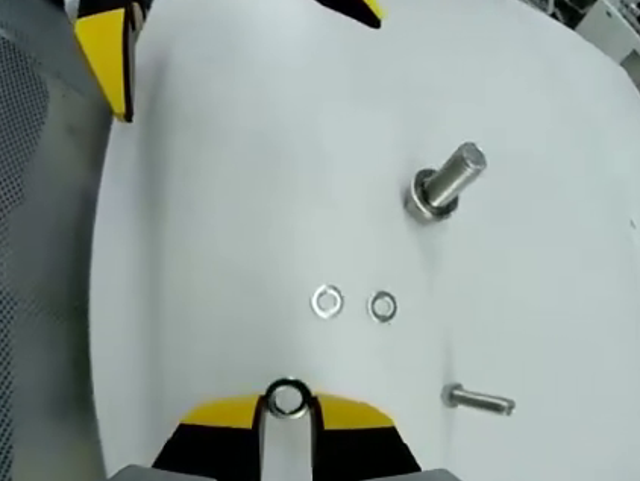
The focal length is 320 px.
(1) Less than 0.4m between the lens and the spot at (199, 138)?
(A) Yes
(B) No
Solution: A
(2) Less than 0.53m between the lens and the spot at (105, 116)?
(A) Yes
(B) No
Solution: A
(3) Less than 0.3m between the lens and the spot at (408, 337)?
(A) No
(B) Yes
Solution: B
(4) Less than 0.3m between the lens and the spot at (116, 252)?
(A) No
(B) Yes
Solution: B
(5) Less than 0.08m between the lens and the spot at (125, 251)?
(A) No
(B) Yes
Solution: A
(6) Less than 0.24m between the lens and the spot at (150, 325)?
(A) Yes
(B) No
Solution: A
